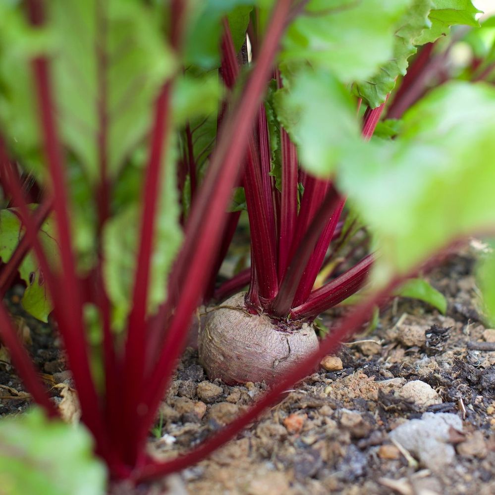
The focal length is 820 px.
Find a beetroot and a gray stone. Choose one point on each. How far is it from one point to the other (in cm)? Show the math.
Beetroot: at (251, 344), depth: about 46.1 cm
Gray stone: at (429, 438), depth: about 39.4 cm
Difference in the image plane: about 9.3 cm
Depth difference = 46.1 - 39.4 = 6.7 cm
Distance = sqrt(difference in the image plane^2 + depth difference^2) = sqrt(9.3^2 + 6.7^2) = 11.5 cm
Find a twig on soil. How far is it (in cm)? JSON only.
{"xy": [363, 341], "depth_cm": 52.1}
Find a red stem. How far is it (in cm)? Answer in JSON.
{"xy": [143, 266], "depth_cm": 32.5}
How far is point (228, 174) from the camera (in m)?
0.330
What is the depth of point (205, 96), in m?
0.314
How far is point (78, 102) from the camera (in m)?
0.319
